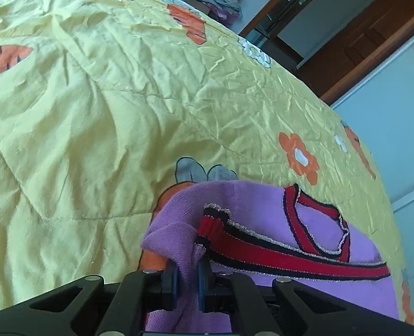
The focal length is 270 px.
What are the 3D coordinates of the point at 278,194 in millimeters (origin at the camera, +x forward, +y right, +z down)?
(301, 83, 30)

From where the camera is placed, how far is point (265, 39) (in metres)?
3.48

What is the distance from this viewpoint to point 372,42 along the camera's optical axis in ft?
5.67

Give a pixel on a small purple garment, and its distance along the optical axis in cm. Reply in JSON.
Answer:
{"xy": [317, 230], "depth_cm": 31.6}

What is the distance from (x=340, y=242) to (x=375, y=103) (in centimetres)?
119.4

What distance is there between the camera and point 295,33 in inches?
137.11

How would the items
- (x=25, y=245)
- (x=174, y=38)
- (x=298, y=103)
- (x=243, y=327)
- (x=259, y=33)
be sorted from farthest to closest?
(x=259, y=33)
(x=298, y=103)
(x=174, y=38)
(x=25, y=245)
(x=243, y=327)

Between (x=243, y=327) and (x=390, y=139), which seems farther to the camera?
(x=390, y=139)

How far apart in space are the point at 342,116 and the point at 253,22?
134.5cm

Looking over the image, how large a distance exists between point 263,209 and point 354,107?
1366 mm

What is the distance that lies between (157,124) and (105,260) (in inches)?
5.43

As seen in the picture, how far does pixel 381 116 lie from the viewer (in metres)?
1.12

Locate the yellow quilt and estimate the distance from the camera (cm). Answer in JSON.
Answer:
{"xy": [51, 139], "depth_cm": 17.6}

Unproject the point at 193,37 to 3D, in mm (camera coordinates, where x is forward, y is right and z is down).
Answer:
(436, -21, -236)

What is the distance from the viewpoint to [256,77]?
496 millimetres

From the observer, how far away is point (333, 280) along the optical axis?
279 millimetres

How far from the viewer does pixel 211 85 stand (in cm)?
36.8

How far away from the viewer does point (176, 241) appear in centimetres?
14.4

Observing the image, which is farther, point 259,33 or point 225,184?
point 259,33
